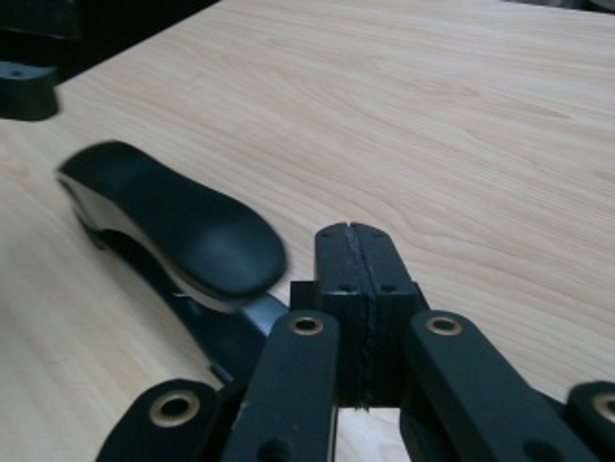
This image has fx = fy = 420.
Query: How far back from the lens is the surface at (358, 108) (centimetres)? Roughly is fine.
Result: approximately 36 cm
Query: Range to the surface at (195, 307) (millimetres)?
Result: approximately 228 mm
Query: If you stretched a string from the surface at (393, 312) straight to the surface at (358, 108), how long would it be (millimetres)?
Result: approximately 316 mm
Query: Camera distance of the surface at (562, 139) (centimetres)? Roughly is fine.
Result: approximately 30 cm
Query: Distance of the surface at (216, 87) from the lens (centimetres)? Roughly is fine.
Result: approximately 42 cm
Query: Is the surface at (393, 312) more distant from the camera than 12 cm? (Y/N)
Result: N
